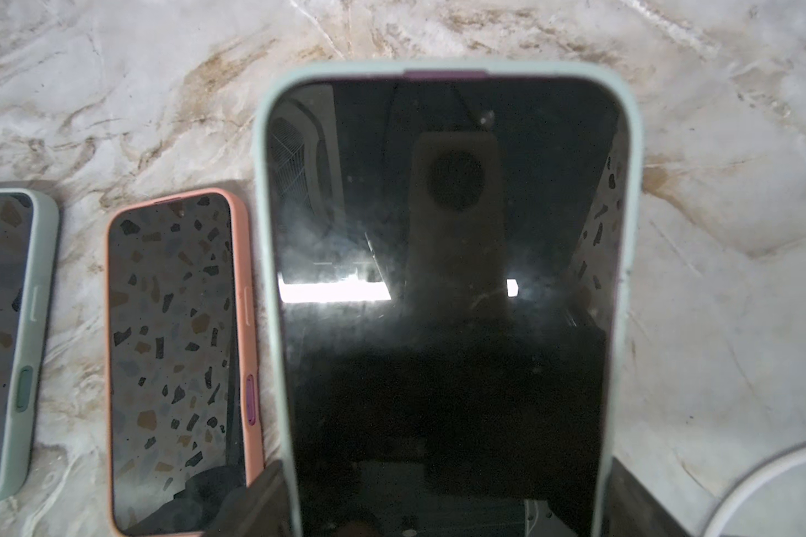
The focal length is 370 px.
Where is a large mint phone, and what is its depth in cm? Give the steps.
Position in the image: (449, 182)
Edges: (268, 330), (624, 330)
Apparent size = 624 - 268 = 356 px
Actual size: about 7.7 cm
Distance = focal length * actual size / apparent size = 370 * 7.7 / 356 = 8.0 cm
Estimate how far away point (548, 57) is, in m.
0.180
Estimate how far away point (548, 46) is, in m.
0.181
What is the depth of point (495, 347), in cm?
8.2
